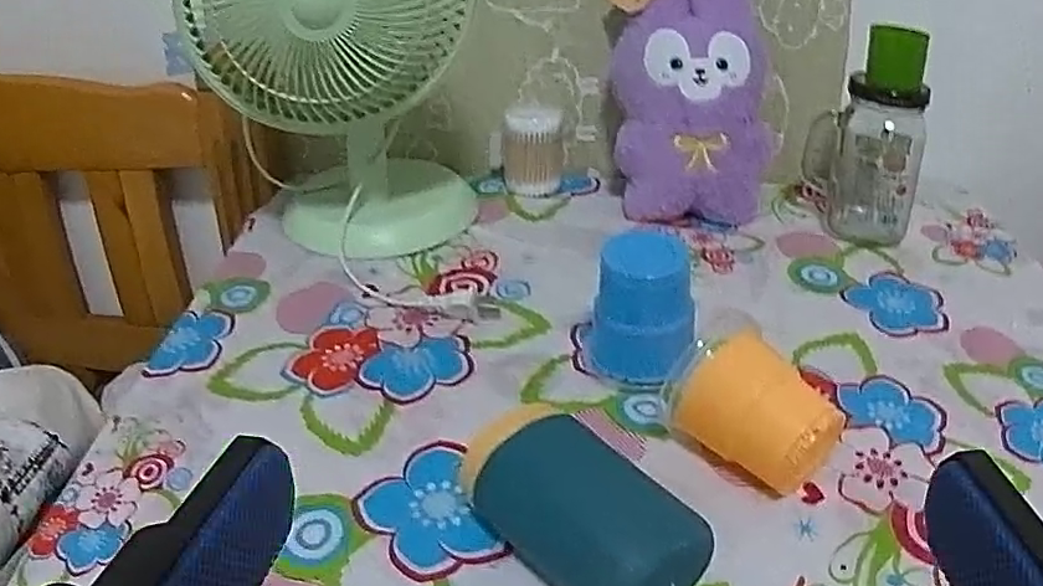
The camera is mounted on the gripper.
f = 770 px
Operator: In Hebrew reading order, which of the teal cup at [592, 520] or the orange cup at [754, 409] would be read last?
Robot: the teal cup
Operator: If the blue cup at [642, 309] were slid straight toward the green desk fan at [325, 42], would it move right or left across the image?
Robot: left
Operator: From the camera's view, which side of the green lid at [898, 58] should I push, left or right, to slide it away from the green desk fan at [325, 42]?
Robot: left
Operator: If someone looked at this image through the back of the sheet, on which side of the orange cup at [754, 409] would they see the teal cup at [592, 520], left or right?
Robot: right
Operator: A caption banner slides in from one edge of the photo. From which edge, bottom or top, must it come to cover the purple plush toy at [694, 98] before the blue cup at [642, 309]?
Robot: top
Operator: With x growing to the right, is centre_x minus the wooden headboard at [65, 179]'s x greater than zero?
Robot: yes
